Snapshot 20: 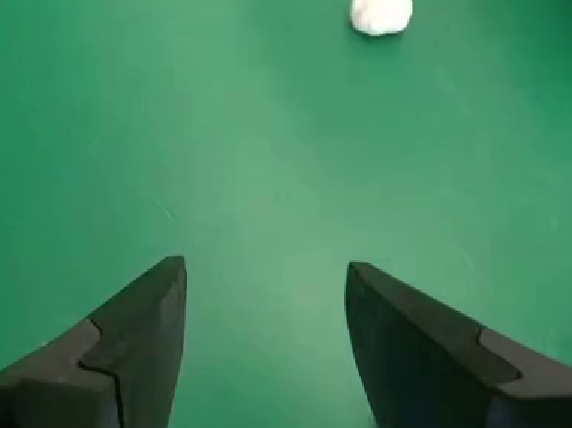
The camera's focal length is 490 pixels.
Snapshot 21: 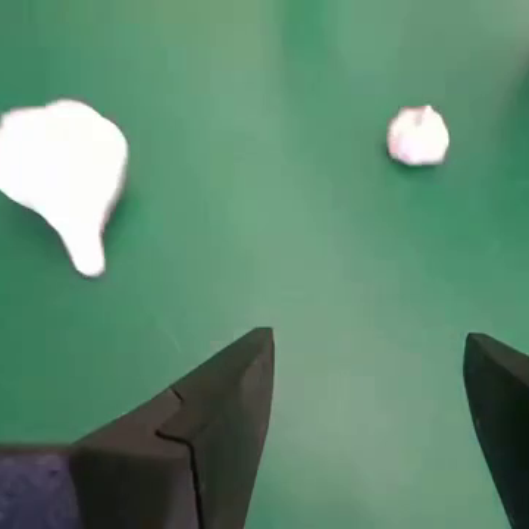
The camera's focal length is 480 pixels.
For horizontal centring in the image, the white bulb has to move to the right.
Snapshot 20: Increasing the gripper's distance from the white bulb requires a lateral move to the left.
